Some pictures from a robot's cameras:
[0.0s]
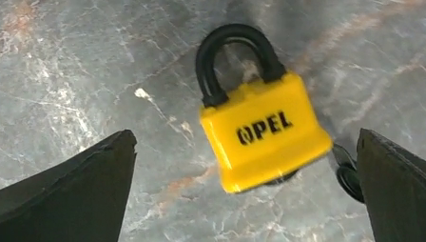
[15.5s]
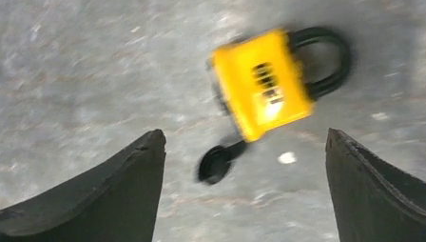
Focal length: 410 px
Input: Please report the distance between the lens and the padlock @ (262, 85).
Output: Around 19.0 cm.
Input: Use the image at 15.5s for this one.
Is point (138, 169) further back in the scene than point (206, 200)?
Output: No.
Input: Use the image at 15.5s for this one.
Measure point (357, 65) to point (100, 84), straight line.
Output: Around 15.3 cm.
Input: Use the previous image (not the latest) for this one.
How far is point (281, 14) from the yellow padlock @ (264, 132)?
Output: Around 5.1 cm.
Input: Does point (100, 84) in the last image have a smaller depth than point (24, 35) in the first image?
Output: No.
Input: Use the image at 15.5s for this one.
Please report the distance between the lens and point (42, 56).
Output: Around 26.7 cm.
